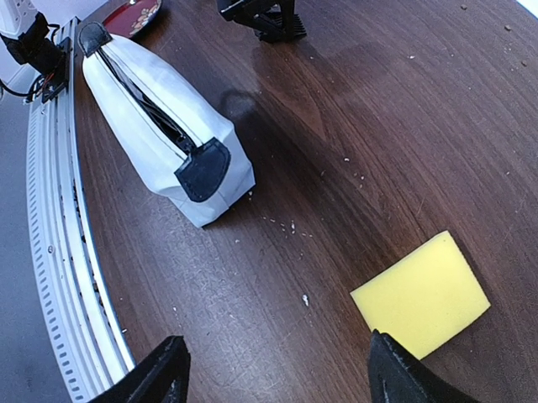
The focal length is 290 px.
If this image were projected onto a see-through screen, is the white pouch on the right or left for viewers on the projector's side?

left

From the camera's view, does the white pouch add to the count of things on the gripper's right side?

no

